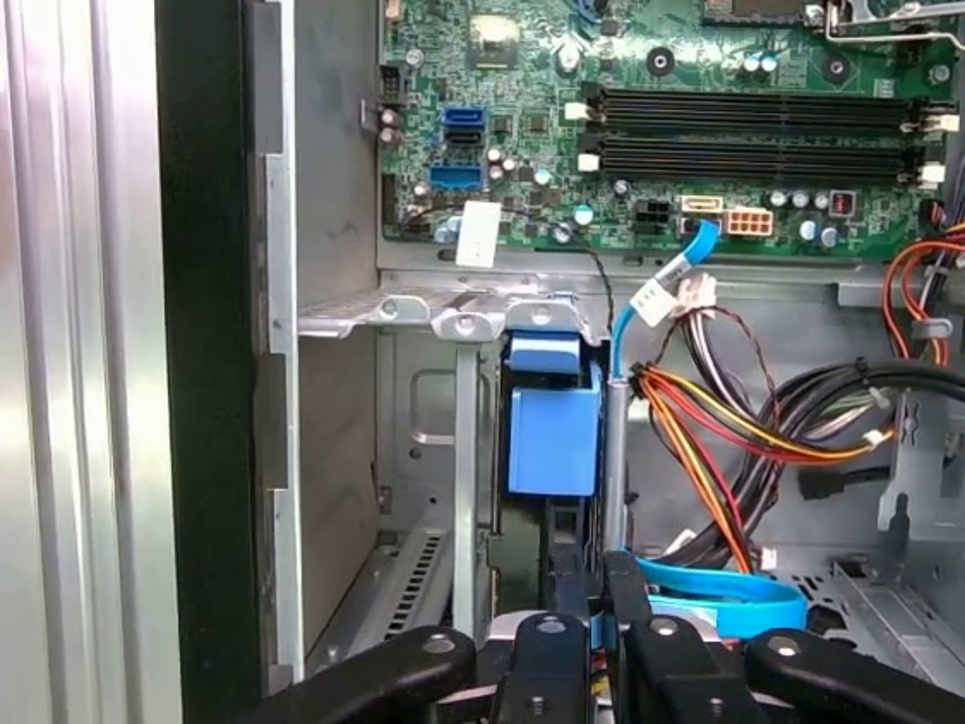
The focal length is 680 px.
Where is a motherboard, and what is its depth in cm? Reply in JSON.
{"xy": [619, 71], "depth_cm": 29.0}
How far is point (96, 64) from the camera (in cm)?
31.1
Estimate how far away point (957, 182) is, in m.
0.287
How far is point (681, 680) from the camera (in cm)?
9.4
